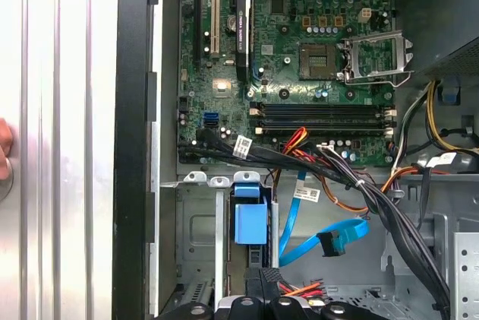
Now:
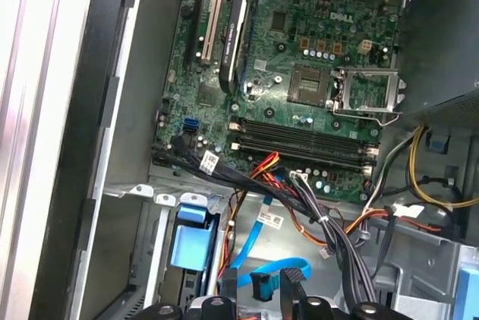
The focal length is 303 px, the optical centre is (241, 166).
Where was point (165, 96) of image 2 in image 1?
[180, 95]
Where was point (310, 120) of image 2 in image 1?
[324, 94]
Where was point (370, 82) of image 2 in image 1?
[376, 48]
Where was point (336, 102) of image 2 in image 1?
[346, 73]
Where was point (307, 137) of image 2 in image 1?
[324, 110]
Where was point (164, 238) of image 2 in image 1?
[223, 219]
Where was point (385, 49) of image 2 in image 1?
[384, 14]
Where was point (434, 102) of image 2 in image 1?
[447, 53]
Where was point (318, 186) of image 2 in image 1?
[344, 156]
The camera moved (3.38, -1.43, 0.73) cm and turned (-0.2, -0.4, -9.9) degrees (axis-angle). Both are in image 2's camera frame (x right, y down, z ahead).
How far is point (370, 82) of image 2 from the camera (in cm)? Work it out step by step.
Same point in image 1: (376, 48)
Lens distortion: small
Without the rotation = (376, 48) rotated by (0.2, 0.4, 9.9) degrees = (397, 72)
Shift in x = 397 - 370 = 27 px
Pixels from centre = 397 - 241 = 156 px
Depth = (focal length × move right - pixels from centre × move ahead) / shift = (303 × 3.38 - 156 × 0.73) / 27 = (1024.14 - 113.88) / 27 = 910.26 / 27 = 33.7 cm
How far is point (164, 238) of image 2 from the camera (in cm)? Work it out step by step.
Same point in image 1: (223, 219)
Lens distortion: small
Without the rotation = (223, 219) rotated by (0.2, 0.4, 9.9) degrees = (216, 214)
Shift in x = 216 - 164 = 52 px
Pixels from centre = 216 - 241 = -25 px
Depth = (focal length × move right - pixels from centre × move ahead) / shift = (303 × 3.38 - (-25) × 0.73) / 52 = (1024.14 - (-18.25)) / 52 = 1042.39 / 52 = 20.0 cm
